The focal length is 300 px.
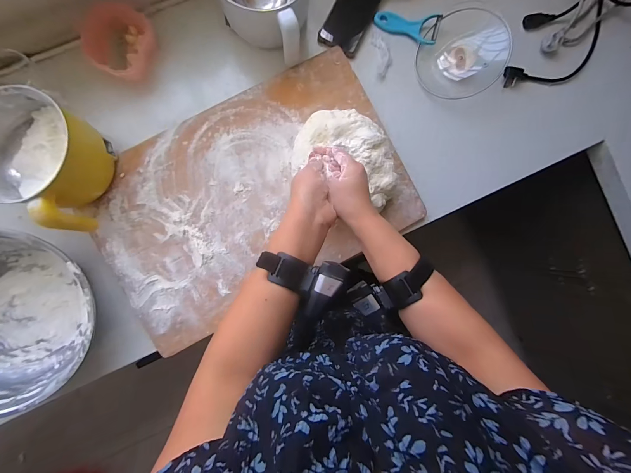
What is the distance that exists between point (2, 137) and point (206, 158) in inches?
11.84

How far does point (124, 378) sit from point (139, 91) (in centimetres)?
145.3

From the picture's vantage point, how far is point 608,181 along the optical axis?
0.653 metres

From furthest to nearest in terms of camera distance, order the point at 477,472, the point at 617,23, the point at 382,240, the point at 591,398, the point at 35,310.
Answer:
1. the point at 591,398
2. the point at 617,23
3. the point at 35,310
4. the point at 382,240
5. the point at 477,472

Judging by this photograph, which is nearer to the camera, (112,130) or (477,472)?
(477,472)

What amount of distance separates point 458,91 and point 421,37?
12.5cm

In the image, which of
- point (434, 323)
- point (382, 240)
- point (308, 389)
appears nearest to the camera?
point (308, 389)

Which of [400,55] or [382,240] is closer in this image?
[382,240]

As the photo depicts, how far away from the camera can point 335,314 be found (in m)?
0.475

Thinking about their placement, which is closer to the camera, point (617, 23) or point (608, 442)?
point (608, 442)

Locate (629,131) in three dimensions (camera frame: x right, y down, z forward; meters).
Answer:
(0.671, -0.225, 0.639)

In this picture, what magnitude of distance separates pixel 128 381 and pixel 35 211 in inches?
54.81

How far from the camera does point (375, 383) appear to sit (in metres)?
0.248

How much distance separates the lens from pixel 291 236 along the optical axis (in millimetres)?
357

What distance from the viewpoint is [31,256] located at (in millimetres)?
532

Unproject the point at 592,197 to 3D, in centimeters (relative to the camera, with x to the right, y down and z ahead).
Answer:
(66.0, -9.4, 71.2)

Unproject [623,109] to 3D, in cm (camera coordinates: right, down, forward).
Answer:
(65.3, -27.0, 63.3)

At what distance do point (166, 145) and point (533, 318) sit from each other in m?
1.329

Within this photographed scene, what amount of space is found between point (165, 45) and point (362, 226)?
536 millimetres

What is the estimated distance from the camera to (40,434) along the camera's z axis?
1.238m

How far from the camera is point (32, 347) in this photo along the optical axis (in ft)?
1.743

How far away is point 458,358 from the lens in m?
0.308

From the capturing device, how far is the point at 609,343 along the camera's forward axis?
86.0 cm
